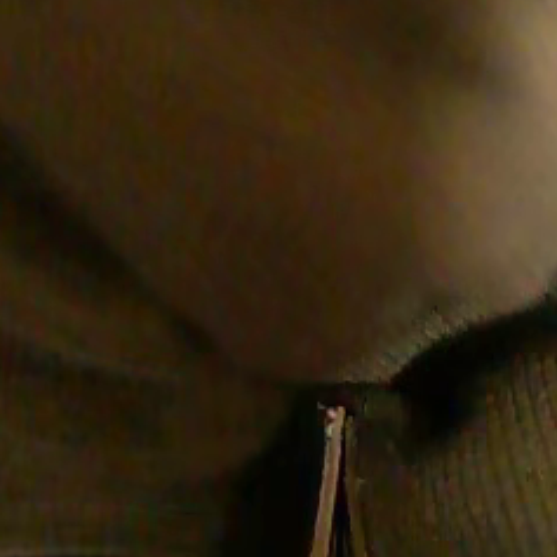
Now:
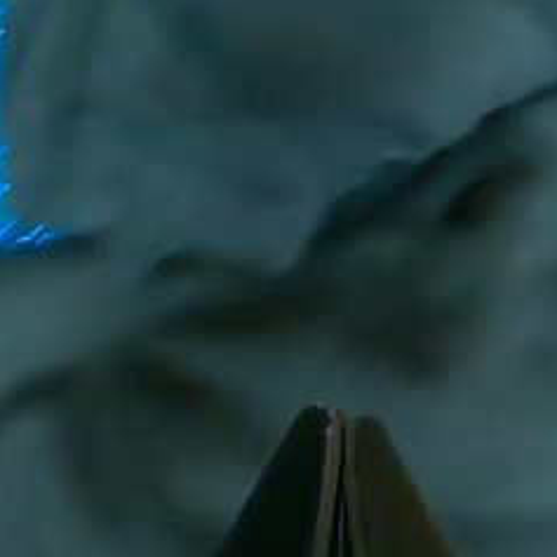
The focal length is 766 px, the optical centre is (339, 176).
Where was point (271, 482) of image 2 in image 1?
on the gripper
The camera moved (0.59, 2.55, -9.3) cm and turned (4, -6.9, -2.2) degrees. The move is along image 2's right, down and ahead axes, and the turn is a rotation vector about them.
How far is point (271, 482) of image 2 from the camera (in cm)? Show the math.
Same point in image 1: it moves with the camera, so can't triangulate
Depth ≈ 7.3 cm
